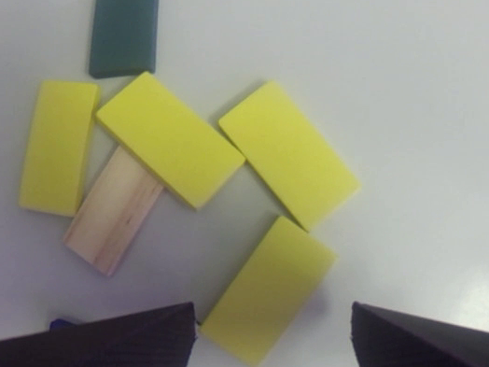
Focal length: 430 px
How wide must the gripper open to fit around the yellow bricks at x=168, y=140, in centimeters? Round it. I'd say 2 cm.
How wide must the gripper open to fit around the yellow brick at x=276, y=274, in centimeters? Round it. I'd say 2 cm.
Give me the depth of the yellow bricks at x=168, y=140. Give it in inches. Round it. 5 in.
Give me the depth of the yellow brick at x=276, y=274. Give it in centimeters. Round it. 12 cm from the camera.
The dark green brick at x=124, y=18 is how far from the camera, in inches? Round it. I'd estimate 5 in.
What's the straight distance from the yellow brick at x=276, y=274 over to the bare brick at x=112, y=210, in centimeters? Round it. Around 5 cm, point to point.
